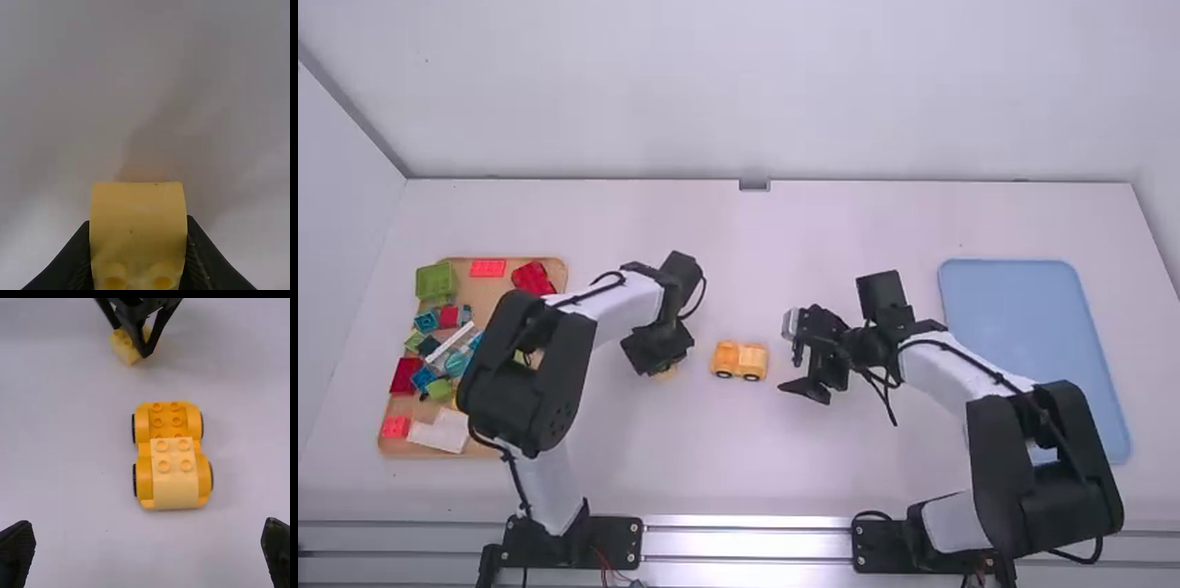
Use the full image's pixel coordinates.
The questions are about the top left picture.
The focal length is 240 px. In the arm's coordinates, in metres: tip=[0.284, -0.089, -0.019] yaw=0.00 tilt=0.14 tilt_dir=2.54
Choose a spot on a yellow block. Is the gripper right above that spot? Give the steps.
Yellow block: pixel (138, 224)
Spot straight below the gripper: (131, 232)
Gap right in the image ≈ 0.004 m
Gap up in the image ≈ 0.014 m
Image right, in the arm's axes = (cos(yaw), sin(yaw)) = (cos(0.00), sin(0.00)) = (1.000, 0.000)
Image up, in the arm's axes = (-sin(yaw), cos(yaw)) = (0.000, 1.000)
Move = gap right * image right + gap up * image up = 0.004 * (1.000, 0.000) + 0.014 * (0.000, 1.000) = (0.004, 0.014) m
Goal = tip + move = (0.284, -0.089) + (0.004, 0.014) = (0.288, -0.075) m
Length of the move = sqrt(0.004^2 + 0.014^2) = 0.015 m
Lined up (within 0.02 m)? 0.015 < 0.02, so yes
